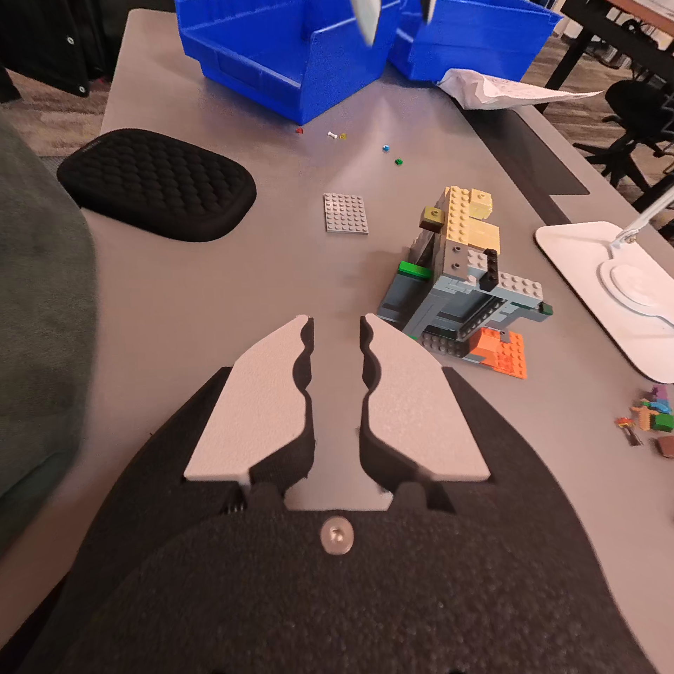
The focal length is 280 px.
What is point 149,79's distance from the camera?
0.41 m

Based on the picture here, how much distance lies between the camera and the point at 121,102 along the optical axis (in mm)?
374

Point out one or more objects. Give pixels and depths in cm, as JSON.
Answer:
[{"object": "grey table", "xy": [204, 291], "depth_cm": 25.9}, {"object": "multicoloured brick build", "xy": [463, 277], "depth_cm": 18.3}, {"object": "flat grey studded plate", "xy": [344, 213], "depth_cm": 33.7}]

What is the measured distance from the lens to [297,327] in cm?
11.6

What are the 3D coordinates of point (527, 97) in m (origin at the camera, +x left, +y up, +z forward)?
(-0.301, 0.378, 0.447)

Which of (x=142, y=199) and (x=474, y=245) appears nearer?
(x=474, y=245)

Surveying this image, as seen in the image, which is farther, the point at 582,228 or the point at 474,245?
the point at 582,228

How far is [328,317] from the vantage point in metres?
0.27

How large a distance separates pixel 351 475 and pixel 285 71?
63.1 cm

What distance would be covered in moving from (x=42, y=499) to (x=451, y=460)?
0.24 meters

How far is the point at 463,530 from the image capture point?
0.05 m

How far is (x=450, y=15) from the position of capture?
1.480ft

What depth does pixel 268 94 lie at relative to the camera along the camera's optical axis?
1.292 ft

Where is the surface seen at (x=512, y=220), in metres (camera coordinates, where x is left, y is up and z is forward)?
(-0.240, 0.158, 0.386)

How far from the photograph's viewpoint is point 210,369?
226mm

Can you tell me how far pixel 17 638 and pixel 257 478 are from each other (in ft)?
0.61

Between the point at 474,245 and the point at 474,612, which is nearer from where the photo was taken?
the point at 474,612

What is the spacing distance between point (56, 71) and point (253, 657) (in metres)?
1.47
